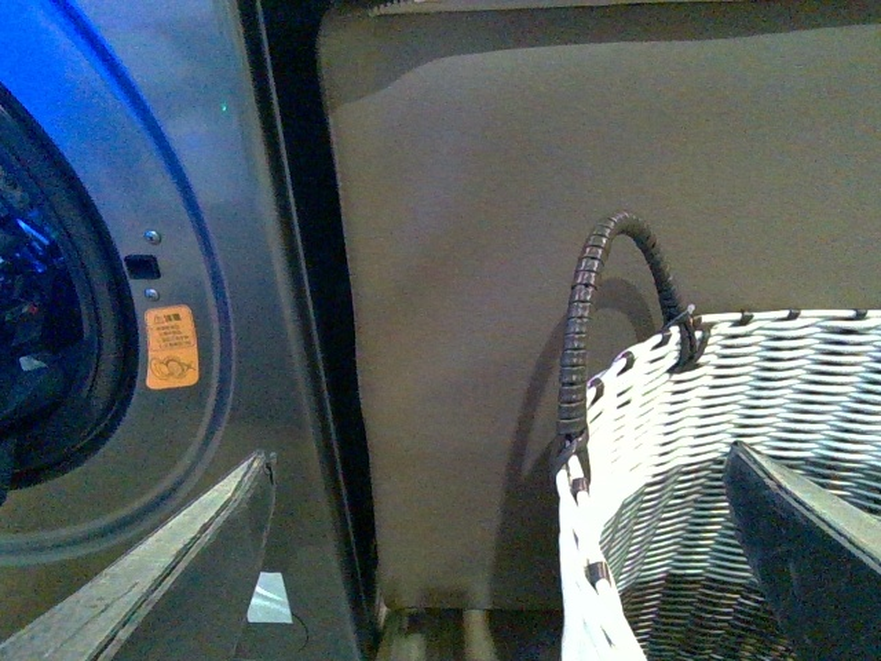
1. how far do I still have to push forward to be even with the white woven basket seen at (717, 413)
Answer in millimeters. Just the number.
219
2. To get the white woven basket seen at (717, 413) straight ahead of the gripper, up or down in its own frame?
down
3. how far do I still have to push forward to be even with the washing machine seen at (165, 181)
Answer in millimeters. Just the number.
223
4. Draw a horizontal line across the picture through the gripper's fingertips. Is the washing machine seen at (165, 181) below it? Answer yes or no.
No
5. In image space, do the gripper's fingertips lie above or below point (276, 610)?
Above
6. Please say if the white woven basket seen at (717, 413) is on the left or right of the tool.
right
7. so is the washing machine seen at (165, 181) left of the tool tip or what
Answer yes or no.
Yes
